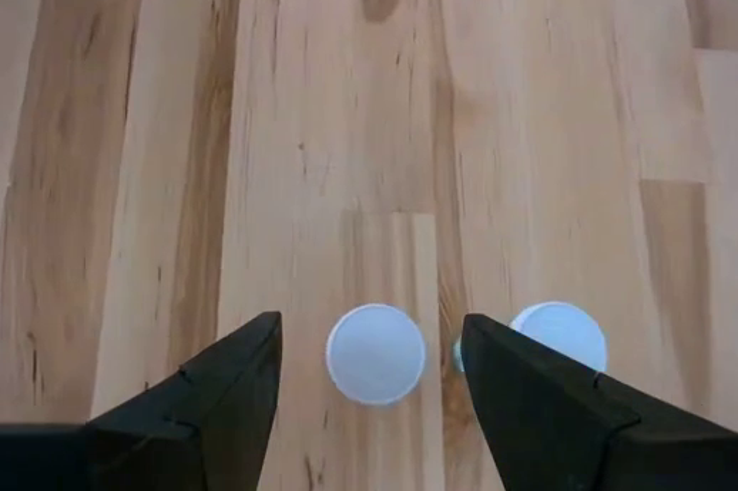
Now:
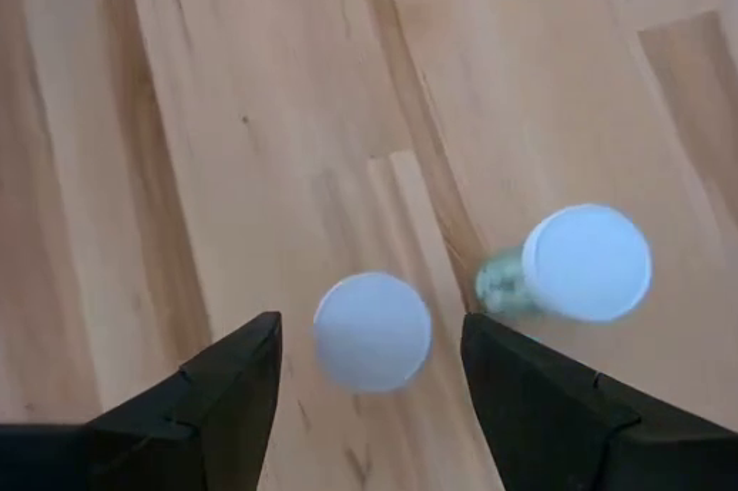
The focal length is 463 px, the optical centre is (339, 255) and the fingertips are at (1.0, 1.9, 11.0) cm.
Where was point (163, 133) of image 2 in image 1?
[228, 135]
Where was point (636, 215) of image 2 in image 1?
[603, 322]
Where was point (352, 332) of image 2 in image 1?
[361, 351]
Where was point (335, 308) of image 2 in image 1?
[353, 329]
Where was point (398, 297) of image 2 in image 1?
[403, 327]
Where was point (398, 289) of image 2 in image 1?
[403, 322]
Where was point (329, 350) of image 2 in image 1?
[338, 363]
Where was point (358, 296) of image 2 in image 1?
[374, 325]
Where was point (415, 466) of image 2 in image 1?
[358, 483]
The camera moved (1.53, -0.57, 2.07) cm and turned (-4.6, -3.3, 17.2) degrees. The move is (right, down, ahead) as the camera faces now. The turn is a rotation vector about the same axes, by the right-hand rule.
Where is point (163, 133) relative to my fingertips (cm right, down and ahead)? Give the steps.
Same point in image 1: (228, 135)
Lens distortion: small
With the camera's turn undone = (228, 135) rotated by (4.6, 3.3, -17.2) degrees = (217, 132)
Disparity in x = 217 - 163 = 54 px
Pixels from centre = 217 - 339 = -122 px
Depth = (focal length × move right - pixels from centre × move ahead) / disparity = (463 × 1.53 - (-122) × 2.07) / 54 = (708.39 - (-252.54)) / 54 = 960.93 / 54 = 17.8 cm
Right of the camera = (x - centre x) × depth / focal length = (163 - 339) × 17.8 / 463 = -6.8 cm
Down from the camera = (y - centre y) × depth / focal length = (133 - 255) × 17.8 / 463 = -4.7 cm
Offset = (right, down, depth) - fingertips = (-6.8, -4.7, 17.8) - (1.0, 1.9, 11.0) = (-7.8, -6.6, 6.8) cm
Is that point where the fingertips would close? no
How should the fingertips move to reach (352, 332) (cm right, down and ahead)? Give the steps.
Same point in image 1: (361, 351)
Lens distortion: small
With the camera's turn undone = (361, 351) rotated by (4.6, 3.3, -17.2) degrees = (409, 299)
Disparity in x = 409 - 352 = 57 px
Pixels from centre = 409 - 339 = 70 px
Depth = (focal length × move right - pixels from centre × move ahead) / disparity = (463 × 1.53 - 70 × 2.07) / 57 = (708.39 - 144.9) / 57 = 563.49 / 57 = 9.9 cm
Right of the camera = (x - centre x) × depth / focal length = (352 - 339) × 9.9 / 463 = 0.3 cm
Down from the camera = (y - centre y) × depth / focal length = (332 - 255) × 9.9 / 463 = 1.6 cm
Offset = (right, down, depth) - fingertips = (0.3, 1.6, 9.9) - (1.0, 1.9, 11.0) = (-0.7, -0.3, -1.1) cm
Is that point where the fingertips would close? yes
